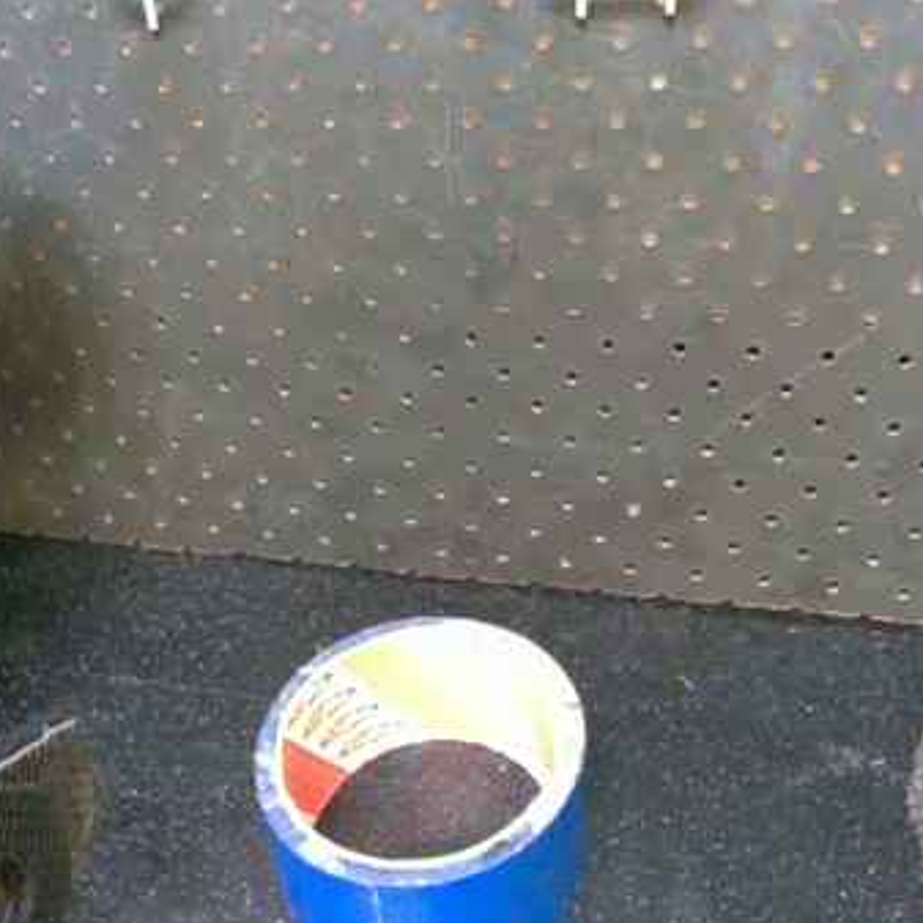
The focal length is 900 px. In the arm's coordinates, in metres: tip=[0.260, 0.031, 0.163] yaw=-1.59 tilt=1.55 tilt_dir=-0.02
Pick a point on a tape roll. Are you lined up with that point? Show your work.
Tape roll: at (434, 705)
Spot straight below the gripper: below the image
Offset right in the image: about -0.030 m
Offset up in the image: about 0.146 m
Image right, in the arm's axes = (cos(yaw), sin(yaw)) = (cos(-1.59), sin(-1.59)) = (-0.019, -1.000)
Image up, in the arm's axes = (-sin(yaw), cos(yaw)) = (1.000, -0.019)
Move = offset right * image right + offset up * image up = -0.030 * (-0.019, -1.000) + 0.146 * (1.000, -0.019) = (0.147, 0.027) m
New position = tip + move = (0.260, 0.031) + (0.147, 0.027) = (0.407, 0.058) m
Distance to move = sqrt(0.147^2 + 0.027^2) = 0.149 m
Lined up (within 0.02 m)? 0.149 >= 0.02, so no
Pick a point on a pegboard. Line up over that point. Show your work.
Pegboard: at (828, 297)
Spot straight below the gripper: below the image
Offset right in the image: about 0.106 m
Offset up in the image: about 0.225 m
Image right, in the arm's axes = (cos(yaw), sin(yaw)) = (cos(-1.59), sin(-1.59)) = (-0.019, -1.000)
Image up, in the arm's axes = (-sin(yaw), cos(yaw)) = (1.000, -0.019)
Move = offset right * image right + offset up * image up = 0.106 * (-0.019, -1.000) + 0.225 * (1.000, -0.019) = (0.223, -0.110) m
New position = tip + move = (0.260, 0.031) + (0.223, -0.110) = (0.483, -0.079) m
Distance to move = sqrt(0.223^2 + (-0.110)^2) = 0.249 m
Already lined up (within 0.02 m)? 0.249 >= 0.02, so no
